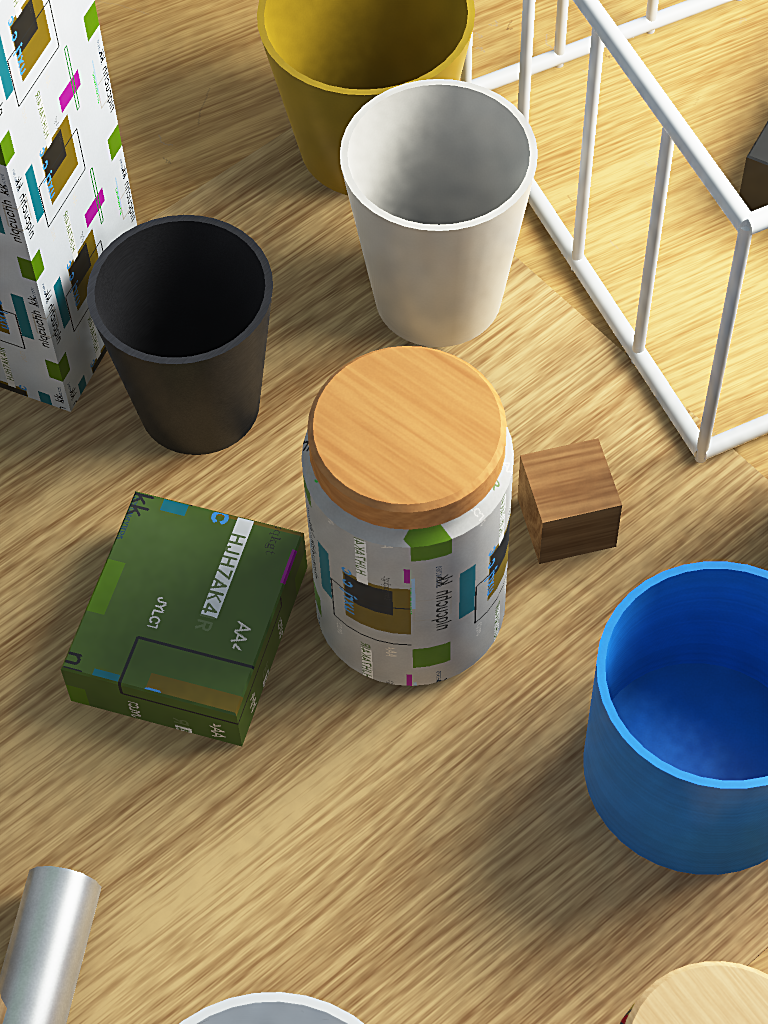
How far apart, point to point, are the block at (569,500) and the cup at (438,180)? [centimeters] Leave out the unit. 16.0
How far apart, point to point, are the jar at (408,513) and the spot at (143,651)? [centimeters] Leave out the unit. 14.1
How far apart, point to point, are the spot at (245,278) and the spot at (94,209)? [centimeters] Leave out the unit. 6.5
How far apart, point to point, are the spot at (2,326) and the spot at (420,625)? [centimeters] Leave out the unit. 21.6
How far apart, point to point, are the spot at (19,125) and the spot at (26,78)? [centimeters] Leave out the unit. 1.7
